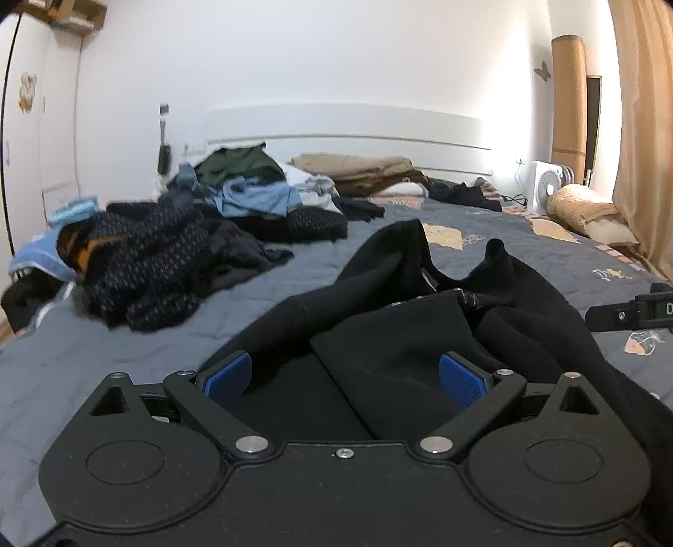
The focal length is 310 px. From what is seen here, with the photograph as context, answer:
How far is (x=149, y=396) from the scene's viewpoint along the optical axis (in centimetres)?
7.9

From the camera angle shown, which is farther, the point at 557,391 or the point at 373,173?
the point at 373,173

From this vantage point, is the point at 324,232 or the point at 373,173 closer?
the point at 324,232

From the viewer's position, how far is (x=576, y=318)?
317mm

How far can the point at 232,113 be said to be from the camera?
1.56m

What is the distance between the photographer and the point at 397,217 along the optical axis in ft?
3.63

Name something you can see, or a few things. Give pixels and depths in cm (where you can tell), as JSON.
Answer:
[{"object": "white fan", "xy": [549, 185], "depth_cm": 160.5}, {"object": "beige curtain", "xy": [644, 126]}, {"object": "bed", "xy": [105, 362], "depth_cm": 31.4}, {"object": "black garment", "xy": [379, 320], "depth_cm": 30.7}, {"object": "headboard", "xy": [349, 126], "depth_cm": 164.6}]

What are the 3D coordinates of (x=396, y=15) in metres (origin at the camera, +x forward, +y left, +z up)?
(1.424, -0.318, 1.627)

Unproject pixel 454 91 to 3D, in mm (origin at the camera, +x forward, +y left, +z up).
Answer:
(1629, -680, 1158)

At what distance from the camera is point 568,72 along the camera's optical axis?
135.7 cm

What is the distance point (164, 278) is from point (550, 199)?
1.95 metres

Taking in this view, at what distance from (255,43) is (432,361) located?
1.99m

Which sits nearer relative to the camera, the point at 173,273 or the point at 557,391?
the point at 557,391

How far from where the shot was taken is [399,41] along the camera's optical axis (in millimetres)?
1497

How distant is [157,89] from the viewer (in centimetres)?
147.3

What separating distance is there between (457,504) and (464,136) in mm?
2045

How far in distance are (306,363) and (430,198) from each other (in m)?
1.33

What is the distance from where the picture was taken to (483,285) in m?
0.41
